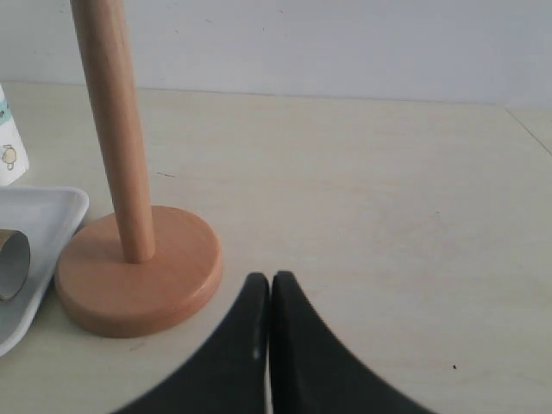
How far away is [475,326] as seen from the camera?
0.324m

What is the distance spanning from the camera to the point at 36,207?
1.366 feet

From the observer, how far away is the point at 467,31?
23.47 inches

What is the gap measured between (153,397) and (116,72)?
22.2 cm

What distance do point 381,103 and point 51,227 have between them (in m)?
0.485

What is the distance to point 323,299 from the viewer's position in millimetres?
339

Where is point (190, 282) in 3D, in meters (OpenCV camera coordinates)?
(-0.064, 0.071, 0.324)

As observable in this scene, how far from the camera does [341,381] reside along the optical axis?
0.221 ft

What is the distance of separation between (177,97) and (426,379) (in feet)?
1.685

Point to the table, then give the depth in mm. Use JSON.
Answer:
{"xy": [528, 121], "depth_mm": 626}

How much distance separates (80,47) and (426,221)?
33.7 cm

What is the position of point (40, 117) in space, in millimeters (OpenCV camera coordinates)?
(-314, -96, 575)

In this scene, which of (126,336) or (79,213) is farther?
(79,213)

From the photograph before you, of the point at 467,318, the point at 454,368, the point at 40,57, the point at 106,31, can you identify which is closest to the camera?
the point at 106,31

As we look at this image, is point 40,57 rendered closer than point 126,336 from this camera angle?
No

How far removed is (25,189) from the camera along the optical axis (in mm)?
432

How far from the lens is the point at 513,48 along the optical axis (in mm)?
607

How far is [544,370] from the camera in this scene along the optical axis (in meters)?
0.295
